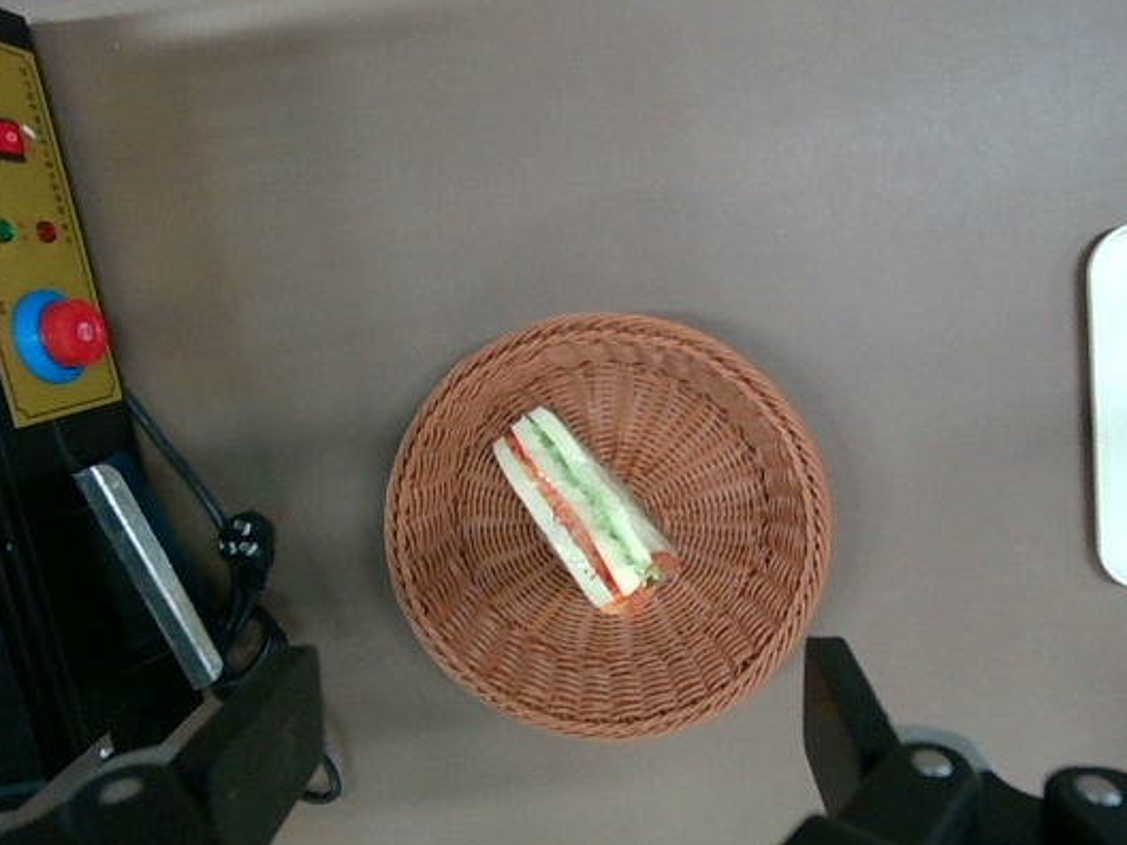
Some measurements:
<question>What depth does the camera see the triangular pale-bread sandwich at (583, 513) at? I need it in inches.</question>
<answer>19.7in</answer>
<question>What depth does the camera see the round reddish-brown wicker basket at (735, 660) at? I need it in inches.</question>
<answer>22.4in</answer>
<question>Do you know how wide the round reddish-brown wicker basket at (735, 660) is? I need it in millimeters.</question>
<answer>290mm</answer>
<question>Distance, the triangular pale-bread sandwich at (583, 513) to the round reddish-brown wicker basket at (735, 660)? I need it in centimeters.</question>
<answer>16.4cm</answer>
